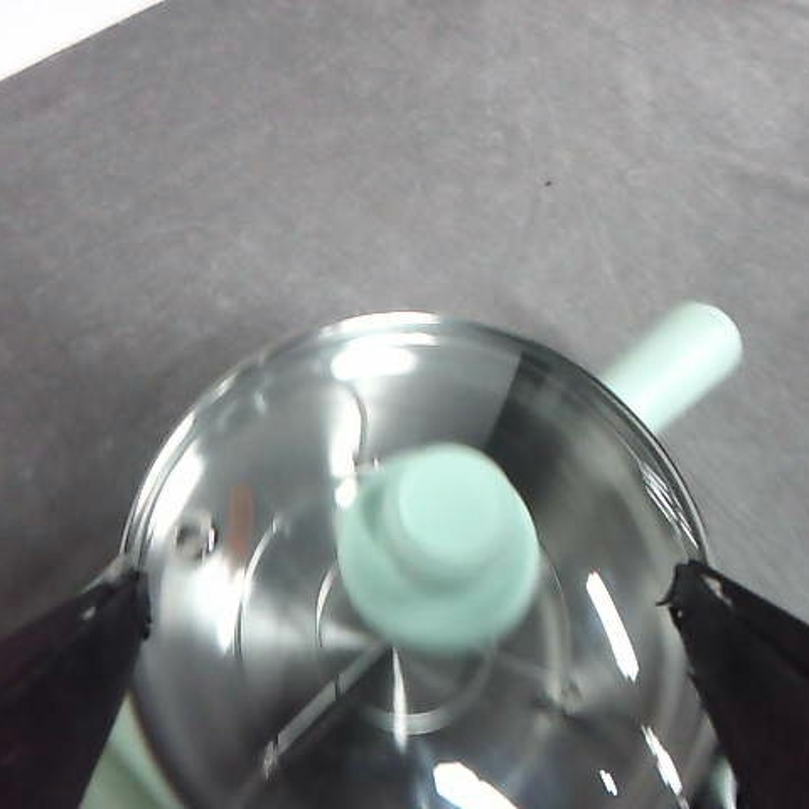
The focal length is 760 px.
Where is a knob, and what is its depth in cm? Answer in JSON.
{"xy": [439, 543], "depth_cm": 16.4}
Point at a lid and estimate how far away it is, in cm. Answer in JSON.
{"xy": [263, 508], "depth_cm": 22.4}
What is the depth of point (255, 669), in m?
0.206
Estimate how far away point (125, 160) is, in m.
0.450
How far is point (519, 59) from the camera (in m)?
0.535
